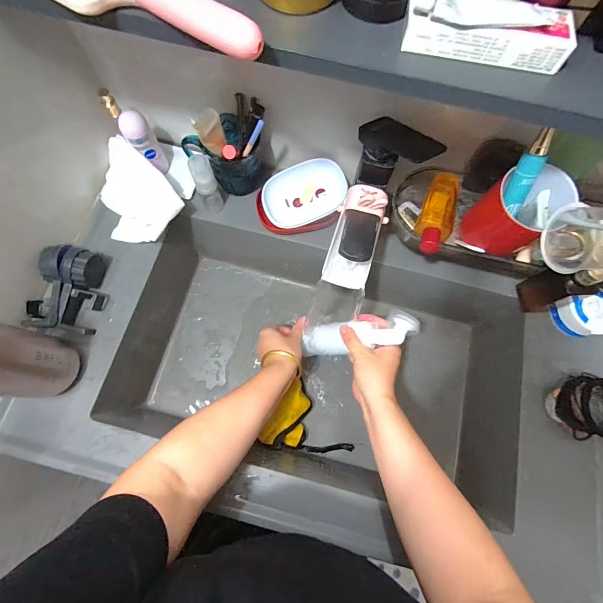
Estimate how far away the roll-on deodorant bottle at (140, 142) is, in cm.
48.5
